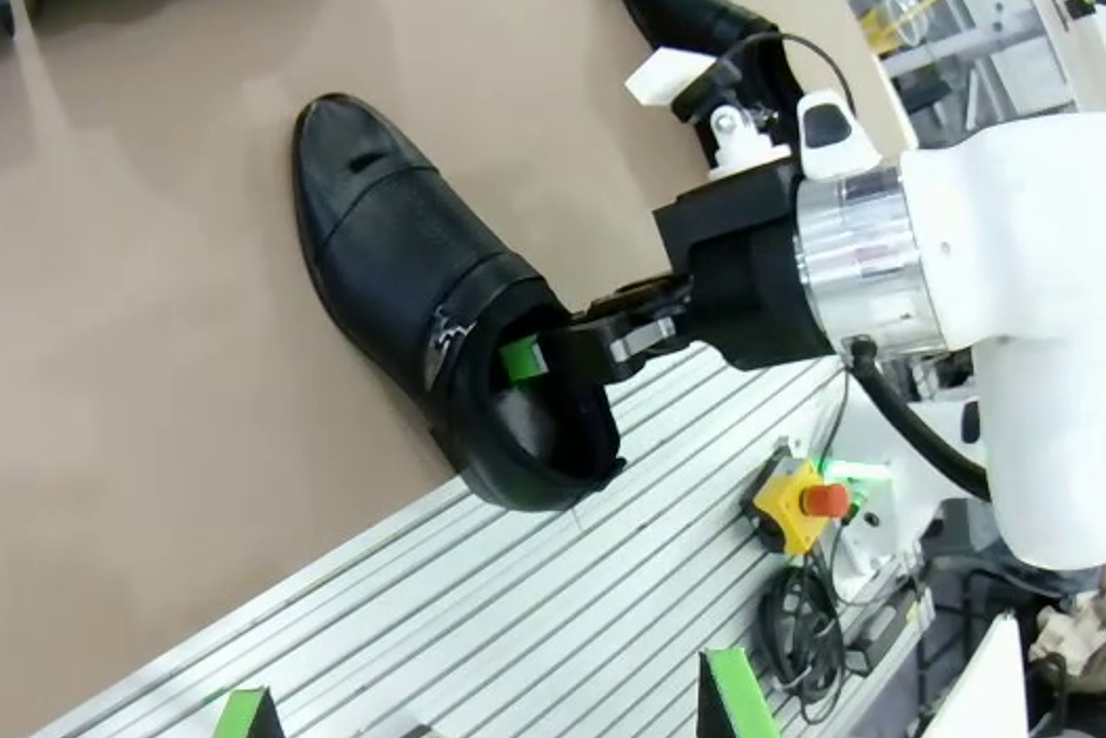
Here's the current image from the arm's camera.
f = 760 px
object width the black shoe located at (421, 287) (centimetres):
10
